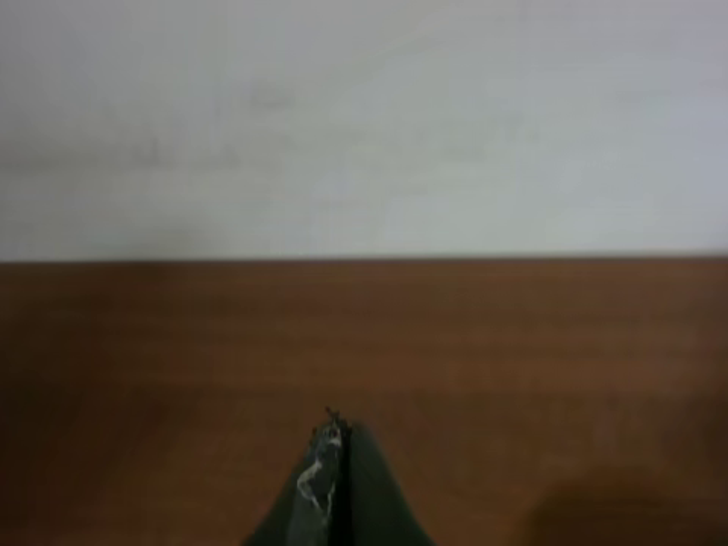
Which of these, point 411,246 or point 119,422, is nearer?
point 119,422

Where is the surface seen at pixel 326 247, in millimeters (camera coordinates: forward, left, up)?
(494, 38, 25)

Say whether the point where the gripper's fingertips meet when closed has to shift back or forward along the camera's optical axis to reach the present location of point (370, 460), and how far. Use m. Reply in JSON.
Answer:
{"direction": "back", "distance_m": 0.019}

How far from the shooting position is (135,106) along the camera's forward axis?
1.303ft

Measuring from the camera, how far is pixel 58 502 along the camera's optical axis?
35.2 cm

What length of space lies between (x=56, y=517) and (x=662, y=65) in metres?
0.538

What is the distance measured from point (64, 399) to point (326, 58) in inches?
14.02

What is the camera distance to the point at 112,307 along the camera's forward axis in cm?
48.8

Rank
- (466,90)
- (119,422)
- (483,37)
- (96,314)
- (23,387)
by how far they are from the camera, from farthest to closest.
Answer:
(96,314), (23,387), (119,422), (466,90), (483,37)

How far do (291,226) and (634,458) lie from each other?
1.110 feet

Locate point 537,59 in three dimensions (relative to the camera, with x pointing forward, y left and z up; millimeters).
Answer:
(352, -124, 152)

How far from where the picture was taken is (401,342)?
0.428 meters

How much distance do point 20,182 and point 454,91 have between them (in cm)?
40.9

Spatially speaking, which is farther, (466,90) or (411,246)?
(411,246)

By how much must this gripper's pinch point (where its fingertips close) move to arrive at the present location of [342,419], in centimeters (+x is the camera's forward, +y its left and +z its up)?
(28.6, 1.4, -8.0)

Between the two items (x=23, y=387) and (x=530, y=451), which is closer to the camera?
(x=530, y=451)

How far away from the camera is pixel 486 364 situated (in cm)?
40.5

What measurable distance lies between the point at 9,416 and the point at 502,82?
48.3 centimetres

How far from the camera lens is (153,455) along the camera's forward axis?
371 millimetres

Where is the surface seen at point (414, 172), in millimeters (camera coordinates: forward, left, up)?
(425, -43, 87)

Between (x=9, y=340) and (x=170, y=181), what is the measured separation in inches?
8.87

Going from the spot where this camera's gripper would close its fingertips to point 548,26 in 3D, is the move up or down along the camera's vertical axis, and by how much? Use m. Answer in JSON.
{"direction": "up", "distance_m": 0.202}

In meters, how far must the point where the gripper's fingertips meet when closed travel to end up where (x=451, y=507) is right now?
0.271

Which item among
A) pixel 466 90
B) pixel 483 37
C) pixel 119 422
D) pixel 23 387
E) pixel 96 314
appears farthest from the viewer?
pixel 96 314

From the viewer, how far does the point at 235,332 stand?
451 millimetres

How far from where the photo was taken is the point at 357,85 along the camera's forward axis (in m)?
0.374

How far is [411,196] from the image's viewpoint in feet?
1.454
